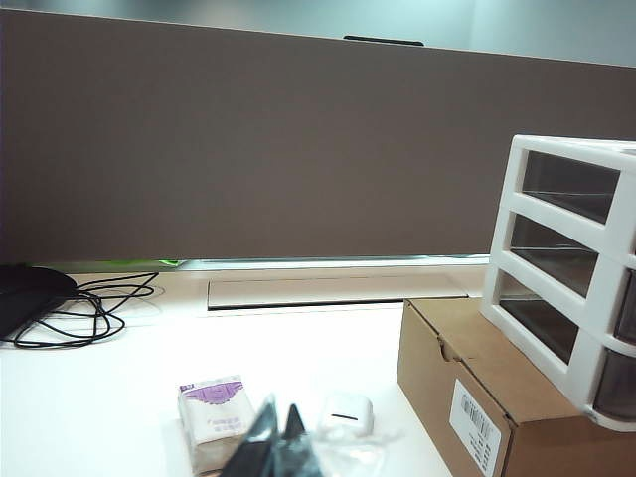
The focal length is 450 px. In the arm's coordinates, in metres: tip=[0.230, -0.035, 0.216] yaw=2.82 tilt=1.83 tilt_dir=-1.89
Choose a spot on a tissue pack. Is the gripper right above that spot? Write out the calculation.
Tissue pack: at (214, 418)
Spot straight below the gripper: below the image
Error right in the image ~ -0.072 m
Error up in the image ~ 0.217 m
Image right, in the arm's axes = (cos(yaw), sin(yaw)) = (cos(2.82), sin(2.82)) = (-0.949, 0.316)
Image up, in the arm's axes = (-sin(yaw), cos(yaw)) = (-0.316, -0.949)
Move = error right * image right + error up * image up = -0.072 * (-0.949, 0.316) + 0.217 * (-0.316, -0.949) = (0.000, -0.229) m
Target = tip + move = (0.230, -0.035) + (0.000, -0.229) = (0.230, -0.264) m
Length of the move = sqrt(0.000**2 + (-0.229)**2) = 0.229 m
Lined up (within 0.02 m)? 0.229 >= 0.02, so no
